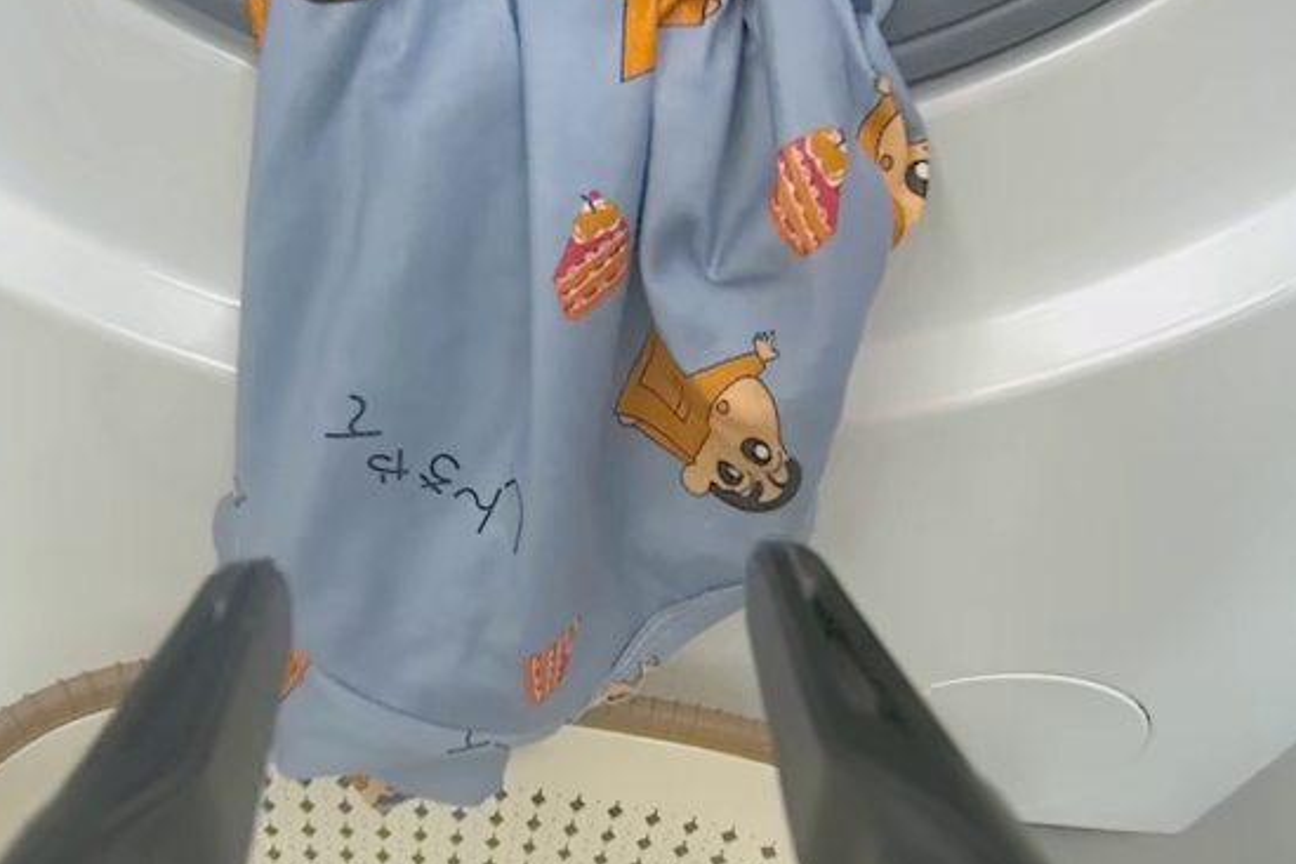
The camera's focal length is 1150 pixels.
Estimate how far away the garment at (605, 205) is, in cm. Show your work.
Physical size ≈ 11.9 cm
Opposite edges: (258, 98), (875, 289)
Size in the image = √((875 - 258)² + (289 - 98)²) = 646 px
Distance = focal length × physical size / size in the image = 1150 × 11.9 / 646 = 21.2 cm
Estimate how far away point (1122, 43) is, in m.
0.226
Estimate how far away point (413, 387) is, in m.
0.230
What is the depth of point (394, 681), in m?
0.263
